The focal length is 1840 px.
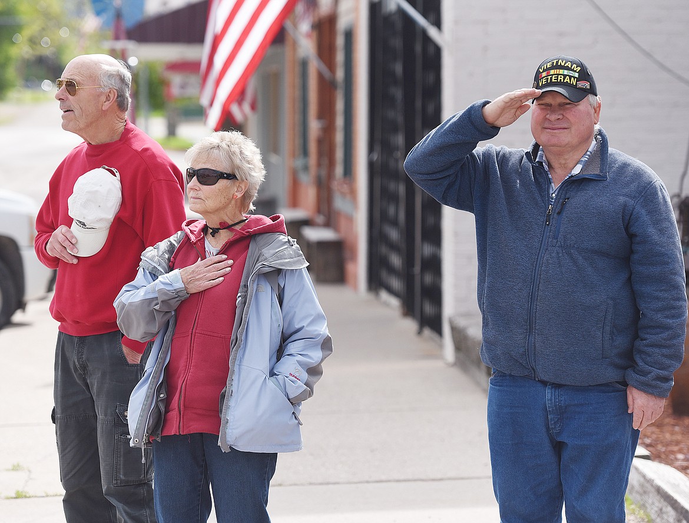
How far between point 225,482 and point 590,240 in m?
1.37

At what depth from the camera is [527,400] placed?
600 centimetres

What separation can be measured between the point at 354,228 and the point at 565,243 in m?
15.5

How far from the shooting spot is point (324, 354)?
587 centimetres

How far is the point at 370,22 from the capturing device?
792 inches

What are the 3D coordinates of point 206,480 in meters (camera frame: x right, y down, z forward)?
(-0.45, 0.72, 6.04)

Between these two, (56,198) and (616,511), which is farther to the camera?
(56,198)

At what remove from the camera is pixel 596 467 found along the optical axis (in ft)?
19.2

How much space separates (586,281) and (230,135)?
1.24 m

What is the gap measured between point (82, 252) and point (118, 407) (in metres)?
0.58

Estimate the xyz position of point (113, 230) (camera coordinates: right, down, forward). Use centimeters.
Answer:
(-84, -11, 672)

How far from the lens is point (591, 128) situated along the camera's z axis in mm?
5852

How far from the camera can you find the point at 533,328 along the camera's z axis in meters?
5.90

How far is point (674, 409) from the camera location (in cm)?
1105

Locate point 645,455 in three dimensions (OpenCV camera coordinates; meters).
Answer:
(1.46, 0.94, 8.92)

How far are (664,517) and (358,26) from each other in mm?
13060

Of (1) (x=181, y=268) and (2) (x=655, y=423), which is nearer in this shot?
(1) (x=181, y=268)

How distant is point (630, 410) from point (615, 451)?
0.14 m

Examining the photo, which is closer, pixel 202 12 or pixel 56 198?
pixel 56 198

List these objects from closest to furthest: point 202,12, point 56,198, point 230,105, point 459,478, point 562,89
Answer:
point 562,89, point 56,198, point 459,478, point 230,105, point 202,12

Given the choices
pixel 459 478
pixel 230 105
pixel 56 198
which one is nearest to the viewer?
pixel 56 198

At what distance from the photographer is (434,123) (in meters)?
14.7

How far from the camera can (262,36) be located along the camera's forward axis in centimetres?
1237
